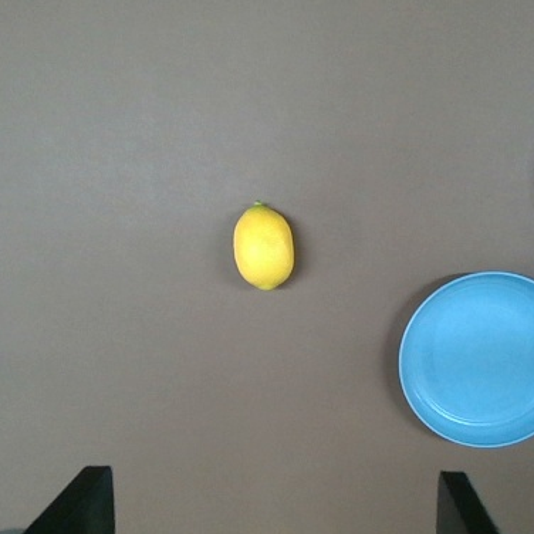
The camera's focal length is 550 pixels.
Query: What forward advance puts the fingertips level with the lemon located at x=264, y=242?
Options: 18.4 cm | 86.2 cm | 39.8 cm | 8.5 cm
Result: 39.8 cm
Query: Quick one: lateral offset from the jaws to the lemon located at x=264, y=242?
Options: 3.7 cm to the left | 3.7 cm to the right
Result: 3.7 cm to the left
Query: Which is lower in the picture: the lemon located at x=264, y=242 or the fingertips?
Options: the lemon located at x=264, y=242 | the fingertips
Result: the fingertips
